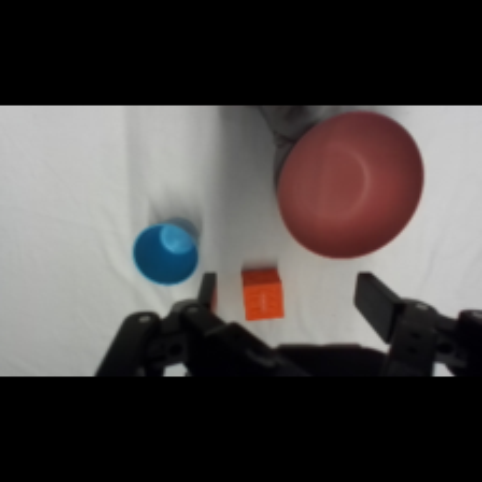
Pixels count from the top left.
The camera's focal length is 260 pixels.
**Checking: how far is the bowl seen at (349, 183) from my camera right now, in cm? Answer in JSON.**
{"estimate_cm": 36.7}

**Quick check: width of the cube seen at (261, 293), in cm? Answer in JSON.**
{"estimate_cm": 5.4}

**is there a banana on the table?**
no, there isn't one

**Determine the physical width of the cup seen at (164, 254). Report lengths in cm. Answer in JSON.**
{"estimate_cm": 8.6}

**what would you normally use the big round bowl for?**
it's normally used for holding or serving food.

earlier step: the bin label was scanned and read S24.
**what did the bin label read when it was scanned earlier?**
the bin label read S24.

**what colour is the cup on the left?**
bright blue

